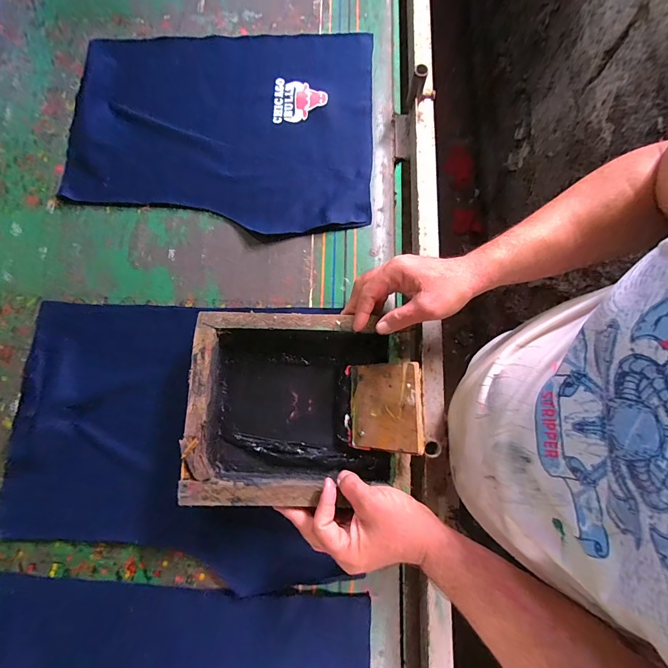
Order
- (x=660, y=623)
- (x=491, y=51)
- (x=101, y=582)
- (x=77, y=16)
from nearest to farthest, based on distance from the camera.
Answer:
(x=660, y=623) < (x=101, y=582) < (x=77, y=16) < (x=491, y=51)

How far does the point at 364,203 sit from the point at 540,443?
0.386 m

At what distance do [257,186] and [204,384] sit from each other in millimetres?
308

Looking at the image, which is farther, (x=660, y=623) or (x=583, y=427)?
(x=583, y=427)

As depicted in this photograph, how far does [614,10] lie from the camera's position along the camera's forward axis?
75.5cm

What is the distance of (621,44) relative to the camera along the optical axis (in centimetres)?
73.7

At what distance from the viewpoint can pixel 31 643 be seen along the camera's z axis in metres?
0.428

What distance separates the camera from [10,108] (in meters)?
0.568

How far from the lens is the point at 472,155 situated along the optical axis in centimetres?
158.1

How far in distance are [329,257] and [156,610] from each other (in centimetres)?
51.1

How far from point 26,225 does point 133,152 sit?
19.6cm

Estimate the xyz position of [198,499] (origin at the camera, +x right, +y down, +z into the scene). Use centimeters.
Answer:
(-15.4, 18.9, 39.3)

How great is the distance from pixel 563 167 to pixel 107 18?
1.065m

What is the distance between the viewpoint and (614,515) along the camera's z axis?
0.255 m

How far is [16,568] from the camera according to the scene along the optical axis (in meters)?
0.442

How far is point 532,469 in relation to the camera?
1.010 ft

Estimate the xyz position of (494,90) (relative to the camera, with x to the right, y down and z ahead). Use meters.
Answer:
(0.649, -0.980, 1.391)

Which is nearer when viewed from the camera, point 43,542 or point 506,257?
point 506,257

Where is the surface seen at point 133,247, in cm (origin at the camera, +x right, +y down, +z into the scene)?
(-30.4, -13.0, 52.1)

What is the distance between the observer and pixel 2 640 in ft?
1.428

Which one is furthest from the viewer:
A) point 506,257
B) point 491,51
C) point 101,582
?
point 491,51

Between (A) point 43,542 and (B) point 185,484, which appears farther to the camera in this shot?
(A) point 43,542

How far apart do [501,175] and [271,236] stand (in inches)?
49.46
